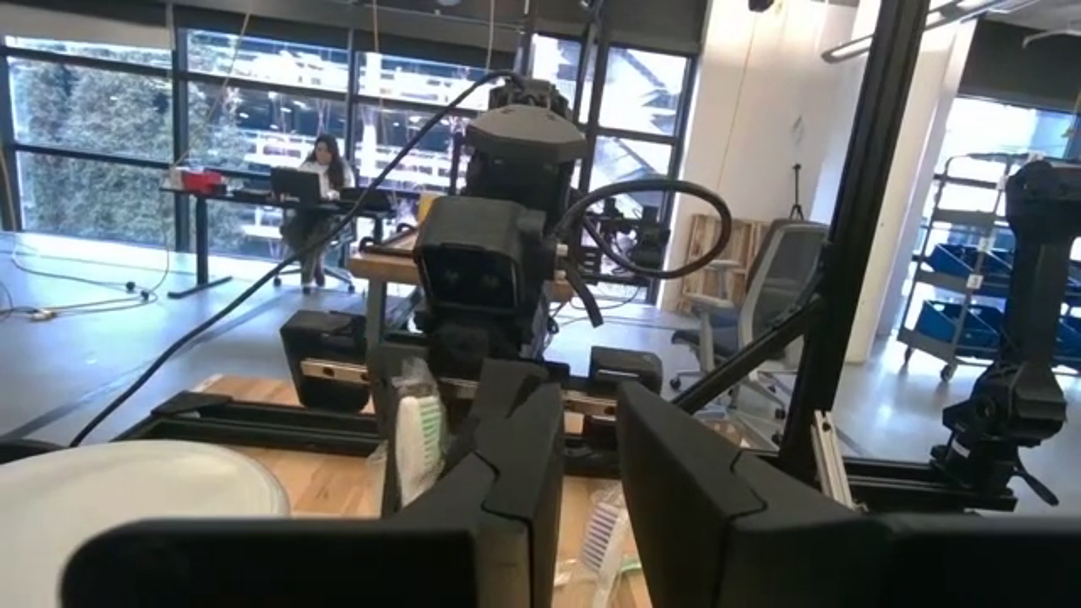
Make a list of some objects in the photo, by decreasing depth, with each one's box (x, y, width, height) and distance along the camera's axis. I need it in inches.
- red box: [181, 171, 42, 23], 148.1 in
- black desk: [160, 187, 232, 112], 143.5 in
- black laptop: [270, 167, 53, 37], 143.3 in
- blue plastic bin: [927, 245, 85, 52], 140.8 in
- blue plastic bin: [915, 301, 88, 55], 138.3 in
- metal shelf cart: [897, 155, 123, 227], 138.2 in
- gray office chair: [671, 220, 157, 199], 88.4 in
- white plate: [0, 441, 289, 167], 6.2 in

